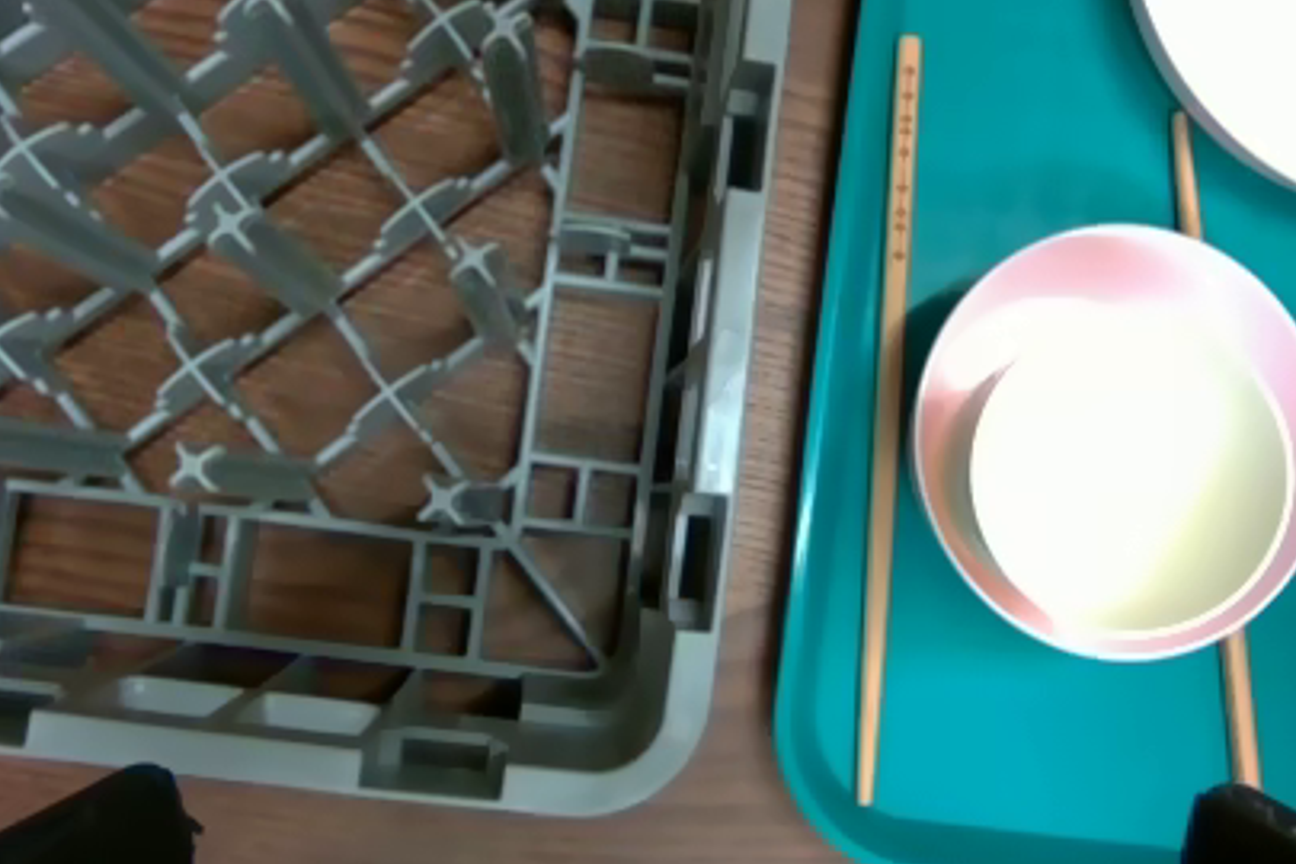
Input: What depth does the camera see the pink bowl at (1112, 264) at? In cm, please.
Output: Looks like 28.8 cm.
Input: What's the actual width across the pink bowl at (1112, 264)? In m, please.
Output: Roughly 0.115 m.
